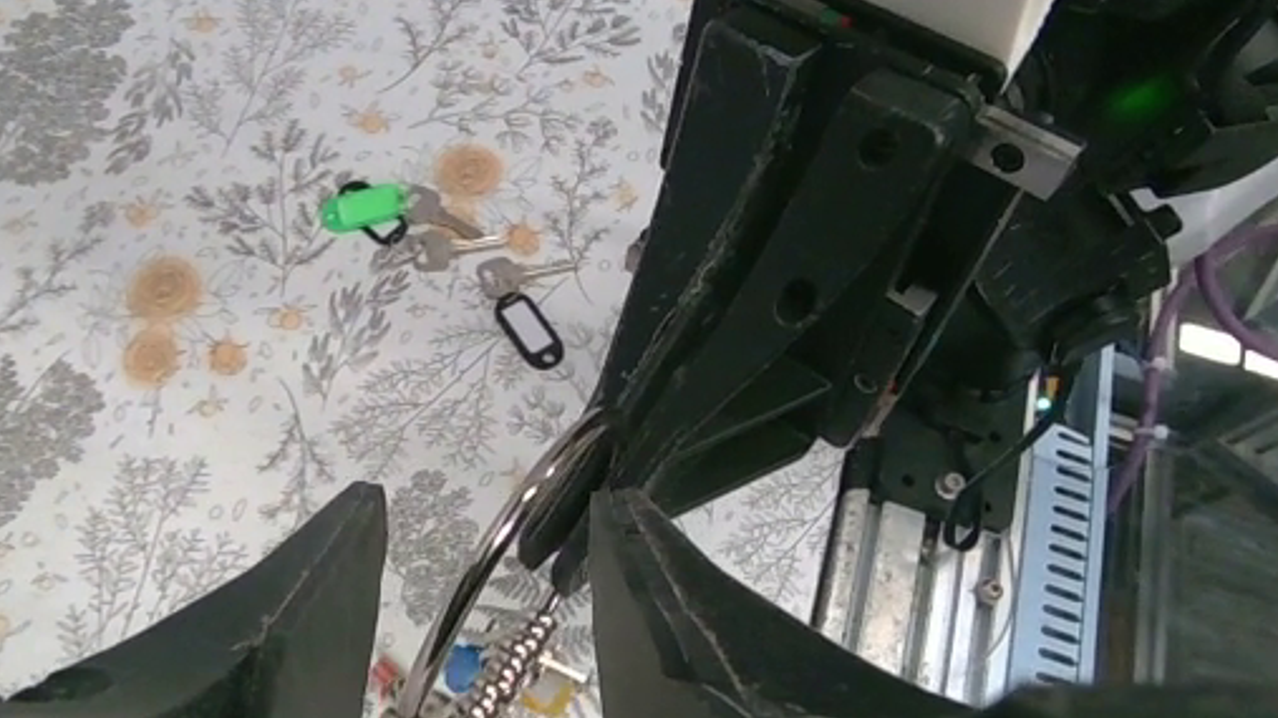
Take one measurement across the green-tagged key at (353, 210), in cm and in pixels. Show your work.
True span ~ 4.9 cm
Endpoints: (320, 217), (407, 200)
Span in the image = sqrt((407 - 320)**2 + (217 - 200)**2) = 89 px
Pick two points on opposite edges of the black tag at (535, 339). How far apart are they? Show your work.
True span ~ 4.6 cm
Endpoints: (505, 298), (554, 365)
Span in the image = sqrt((554 - 505)**2 + (365 - 298)**2) = 83 px
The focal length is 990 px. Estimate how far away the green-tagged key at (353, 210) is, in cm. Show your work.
Distance from the camera = focal length * true span / span in the image = 990 * 4.9 / 89 = 54.5 cm
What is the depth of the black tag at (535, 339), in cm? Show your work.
Distance from the camera = focal length * true span / span in the image = 990 * 4.6 / 83 = 54.9 cm
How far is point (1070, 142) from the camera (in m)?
0.178
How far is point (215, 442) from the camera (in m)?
0.487
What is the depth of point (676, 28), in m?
0.628
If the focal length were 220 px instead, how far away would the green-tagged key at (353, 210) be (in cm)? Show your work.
Distance from the camera = focal length * true span / span in the image = 220 * 4.9 / 89 = 12.1 cm
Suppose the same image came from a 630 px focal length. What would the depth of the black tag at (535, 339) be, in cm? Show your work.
Distance from the camera = focal length * true span / span in the image = 630 * 4.6 / 83 = 34.9 cm
